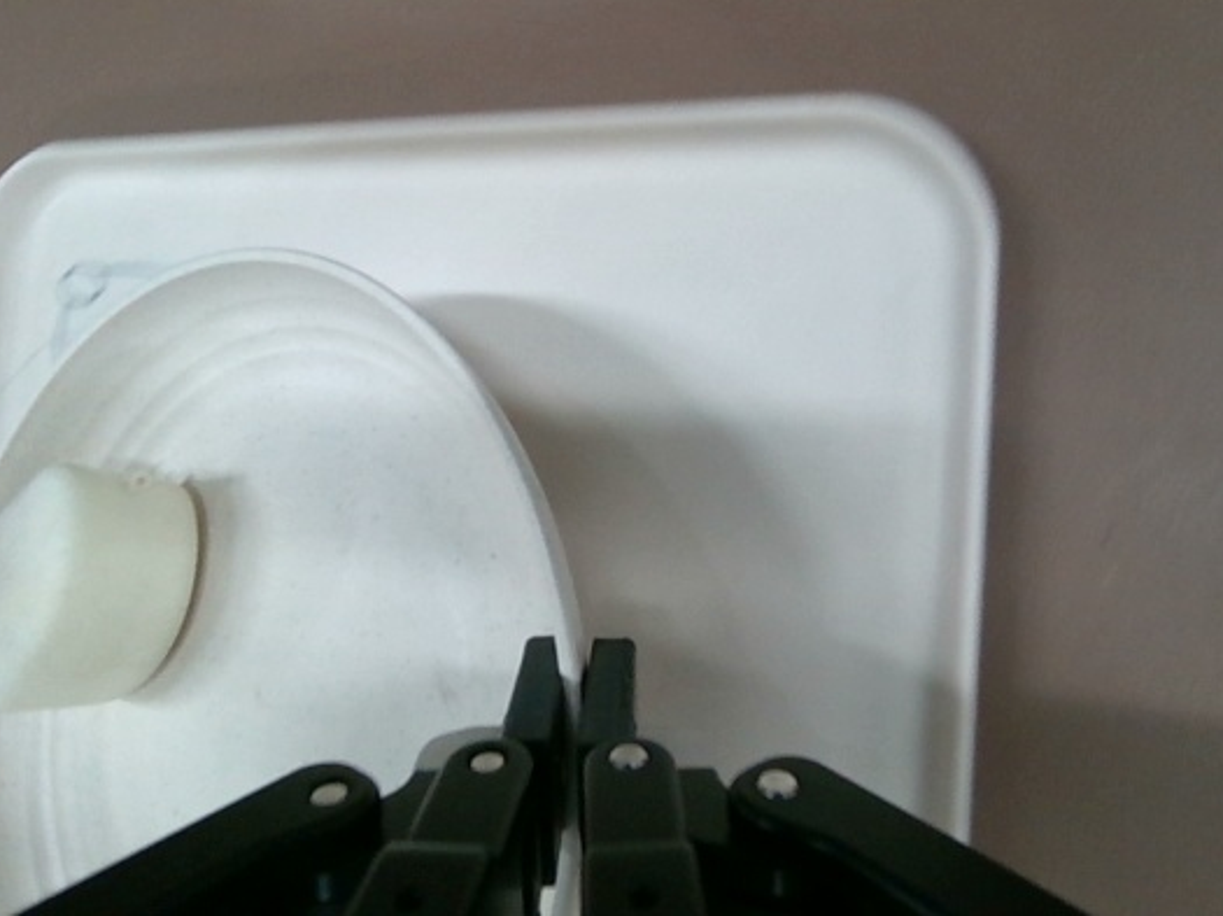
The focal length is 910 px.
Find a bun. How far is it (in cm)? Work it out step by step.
Pixel: (68, 583)
Endpoints: (68, 464), (68, 707)
Size in pixels = 707 − 464 = 243 px
Physical size ≈ 5.4 cm
Distance = focal length × physical size ÷ size in pixels = 910 × 5.4 ÷ 243 = 20.2 cm
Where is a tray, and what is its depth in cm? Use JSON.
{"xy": [821, 313], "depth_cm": 19.4}
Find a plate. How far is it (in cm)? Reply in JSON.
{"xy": [331, 471], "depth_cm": 20.3}
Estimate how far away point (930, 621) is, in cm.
17.9
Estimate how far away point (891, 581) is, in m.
0.18
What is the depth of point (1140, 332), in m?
0.18
